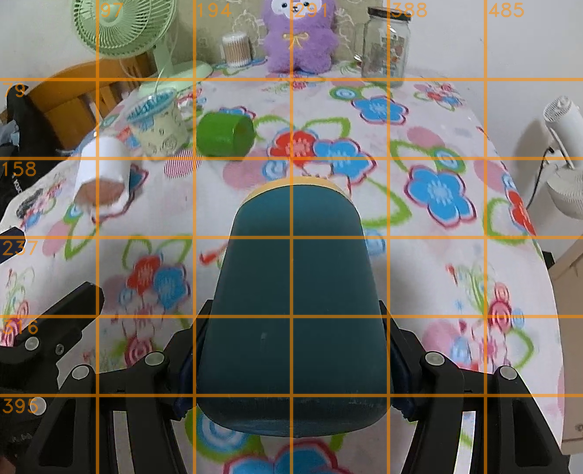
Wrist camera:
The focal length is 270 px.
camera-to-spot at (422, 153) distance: 284 millimeters
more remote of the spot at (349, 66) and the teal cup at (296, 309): The spot at (349, 66)
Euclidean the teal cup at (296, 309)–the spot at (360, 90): 415 millimeters
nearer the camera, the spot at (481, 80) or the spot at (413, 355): The spot at (413, 355)
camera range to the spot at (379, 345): 79 millimeters
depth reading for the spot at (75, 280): 211 millimeters
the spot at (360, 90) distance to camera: 384 millimeters
